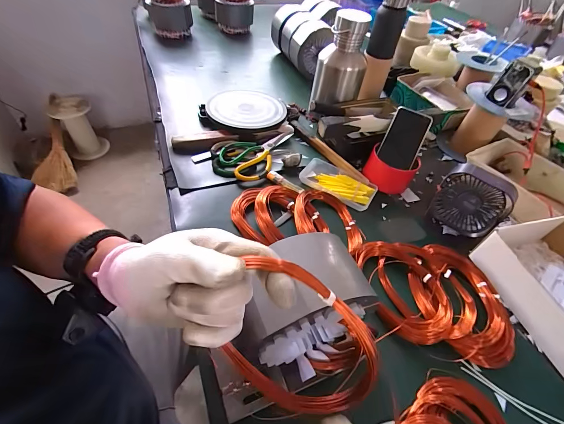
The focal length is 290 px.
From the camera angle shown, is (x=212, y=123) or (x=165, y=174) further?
(x=212, y=123)

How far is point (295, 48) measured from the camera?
93.3 centimetres

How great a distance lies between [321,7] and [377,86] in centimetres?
43.0

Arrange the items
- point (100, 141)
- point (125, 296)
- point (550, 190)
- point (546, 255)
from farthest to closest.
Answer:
point (100, 141)
point (550, 190)
point (546, 255)
point (125, 296)

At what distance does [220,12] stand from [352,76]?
77.9cm

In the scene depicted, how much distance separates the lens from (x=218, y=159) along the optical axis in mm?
624

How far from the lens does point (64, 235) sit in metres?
0.303

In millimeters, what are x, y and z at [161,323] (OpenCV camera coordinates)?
(-101, 93, 240)

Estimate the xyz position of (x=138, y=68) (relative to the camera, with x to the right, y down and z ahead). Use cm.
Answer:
(-84.5, -84.5, 169.7)

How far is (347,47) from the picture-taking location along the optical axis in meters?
0.676

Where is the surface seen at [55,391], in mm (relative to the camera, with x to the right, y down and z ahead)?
(-212, 168, 269)

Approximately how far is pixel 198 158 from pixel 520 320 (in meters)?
0.659

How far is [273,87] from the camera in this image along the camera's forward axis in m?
1.006

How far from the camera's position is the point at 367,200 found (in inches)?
23.26

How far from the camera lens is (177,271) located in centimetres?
19.3

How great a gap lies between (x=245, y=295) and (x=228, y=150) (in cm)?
49.2

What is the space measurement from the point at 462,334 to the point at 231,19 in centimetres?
130.8

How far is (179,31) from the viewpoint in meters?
1.087

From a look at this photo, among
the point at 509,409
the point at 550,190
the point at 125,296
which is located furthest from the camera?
the point at 550,190

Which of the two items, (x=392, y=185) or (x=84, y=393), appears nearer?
(x=84, y=393)

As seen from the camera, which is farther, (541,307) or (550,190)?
(550,190)

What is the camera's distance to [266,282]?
20.1 cm

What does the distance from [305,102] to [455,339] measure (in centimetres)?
77.1
